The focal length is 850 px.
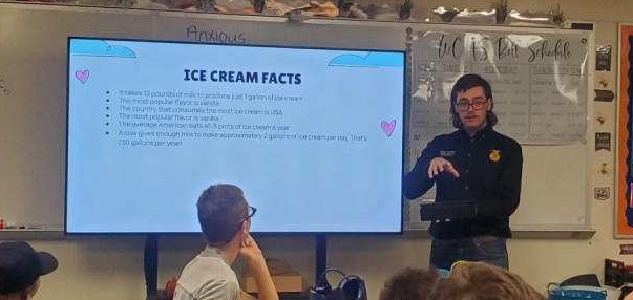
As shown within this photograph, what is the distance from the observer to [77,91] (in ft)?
12.5

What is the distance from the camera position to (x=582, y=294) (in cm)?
401

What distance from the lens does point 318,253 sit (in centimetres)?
404

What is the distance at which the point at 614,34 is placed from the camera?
4388 mm

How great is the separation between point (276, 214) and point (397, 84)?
0.84 meters

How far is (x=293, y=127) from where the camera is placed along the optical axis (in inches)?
156

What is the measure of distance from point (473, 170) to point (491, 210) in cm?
21

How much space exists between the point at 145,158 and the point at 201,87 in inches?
16.0

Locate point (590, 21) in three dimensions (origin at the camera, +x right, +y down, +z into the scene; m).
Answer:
(1.43, -0.67, 4.37)

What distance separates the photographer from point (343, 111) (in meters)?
3.99

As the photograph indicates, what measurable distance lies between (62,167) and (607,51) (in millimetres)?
2779

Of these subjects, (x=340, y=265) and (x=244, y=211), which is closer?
(x=244, y=211)

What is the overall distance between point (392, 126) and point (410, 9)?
1.99ft

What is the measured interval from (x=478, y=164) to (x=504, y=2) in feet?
3.21

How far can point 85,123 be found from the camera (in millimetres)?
3800

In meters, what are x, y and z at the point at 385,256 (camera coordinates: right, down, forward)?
(0.35, 0.54, 4.23)

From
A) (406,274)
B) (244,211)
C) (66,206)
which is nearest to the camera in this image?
(406,274)

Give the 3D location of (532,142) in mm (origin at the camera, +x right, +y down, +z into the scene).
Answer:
(1105, -41, 4269)

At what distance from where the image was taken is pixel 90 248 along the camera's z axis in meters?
4.04

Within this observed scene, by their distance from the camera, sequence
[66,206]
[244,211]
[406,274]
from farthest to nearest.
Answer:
[66,206] → [244,211] → [406,274]

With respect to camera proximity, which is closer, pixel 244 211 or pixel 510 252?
pixel 244 211

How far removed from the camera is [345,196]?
399cm
